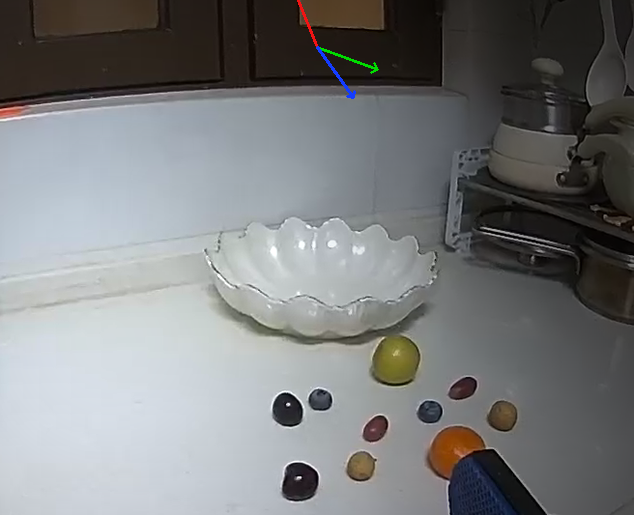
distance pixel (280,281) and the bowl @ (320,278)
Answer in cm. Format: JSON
{"estimate_cm": 5.6}
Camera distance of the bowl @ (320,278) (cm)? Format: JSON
{"estimate_cm": 81.6}
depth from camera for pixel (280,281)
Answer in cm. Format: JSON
{"estimate_cm": 80.1}
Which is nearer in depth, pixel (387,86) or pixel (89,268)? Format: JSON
{"estimate": "pixel (89,268)"}
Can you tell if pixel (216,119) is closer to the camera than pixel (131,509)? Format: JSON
{"estimate": false}
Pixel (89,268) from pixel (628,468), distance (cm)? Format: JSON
{"estimate_cm": 66.8}
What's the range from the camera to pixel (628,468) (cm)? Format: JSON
{"estimate_cm": 45.8}
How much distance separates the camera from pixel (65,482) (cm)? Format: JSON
{"estimate_cm": 41.5}
